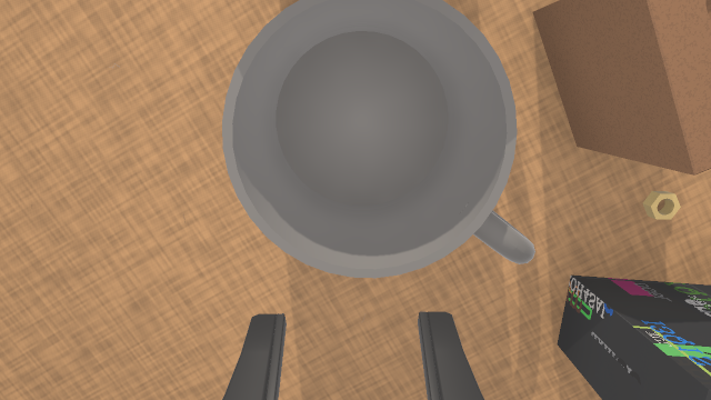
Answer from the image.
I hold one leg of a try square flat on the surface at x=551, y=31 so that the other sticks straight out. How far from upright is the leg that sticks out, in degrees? 90
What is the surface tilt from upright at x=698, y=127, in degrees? 90
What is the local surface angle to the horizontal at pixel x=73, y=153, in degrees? 0
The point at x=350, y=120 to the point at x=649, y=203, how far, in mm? 151
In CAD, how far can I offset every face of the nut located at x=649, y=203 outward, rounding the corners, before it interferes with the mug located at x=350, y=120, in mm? 82
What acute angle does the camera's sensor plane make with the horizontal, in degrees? 13
